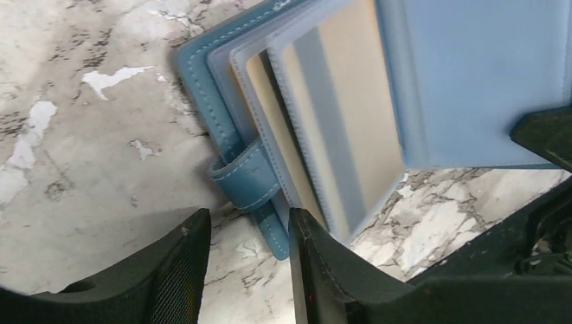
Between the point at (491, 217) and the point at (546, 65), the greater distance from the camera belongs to the point at (491, 217).
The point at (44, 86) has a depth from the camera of 0.105 m.
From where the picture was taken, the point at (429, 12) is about 0.143 m away.
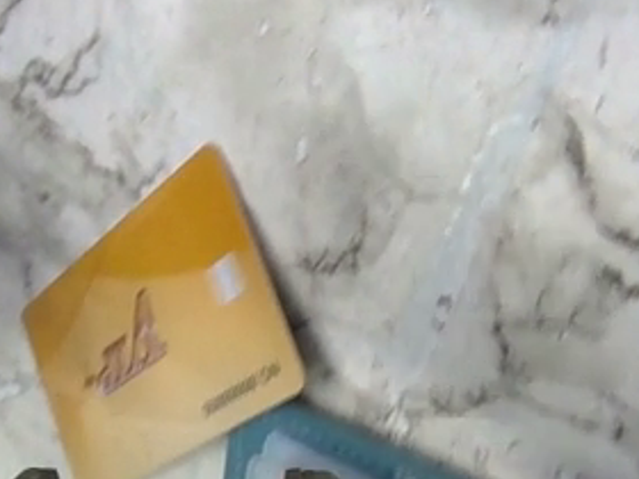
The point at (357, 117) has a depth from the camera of 0.180 m.
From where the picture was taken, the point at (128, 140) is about 0.216 m away.
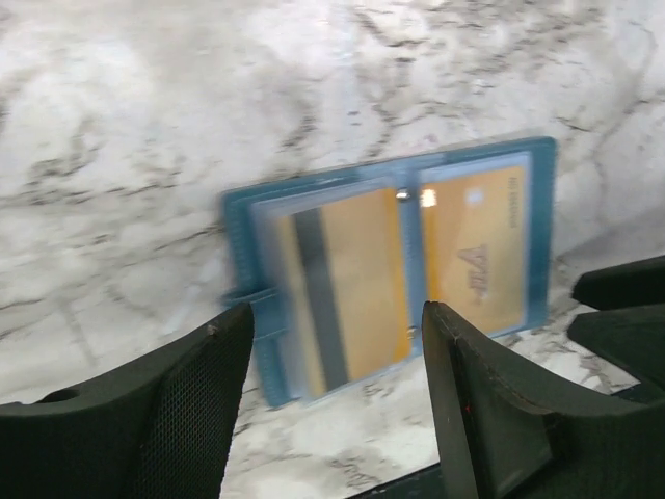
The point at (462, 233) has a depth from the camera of 0.215 m.
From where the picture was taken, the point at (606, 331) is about 0.181 m away.
